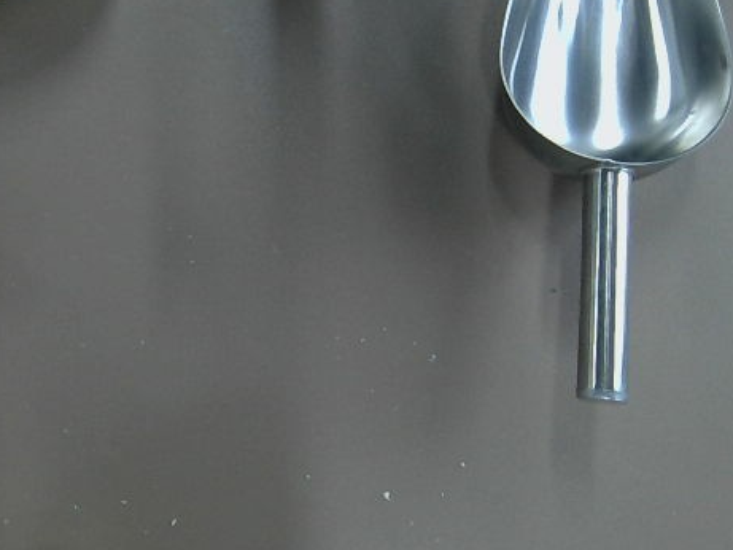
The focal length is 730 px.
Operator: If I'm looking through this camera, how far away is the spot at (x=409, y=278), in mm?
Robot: 343 mm, roughly.
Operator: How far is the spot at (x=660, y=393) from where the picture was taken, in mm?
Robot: Close to 341 mm.
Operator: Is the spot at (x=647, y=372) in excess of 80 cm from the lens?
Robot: No.
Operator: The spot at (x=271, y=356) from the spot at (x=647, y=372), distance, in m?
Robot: Just about 0.171 m.
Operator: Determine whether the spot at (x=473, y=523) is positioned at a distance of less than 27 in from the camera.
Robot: Yes.
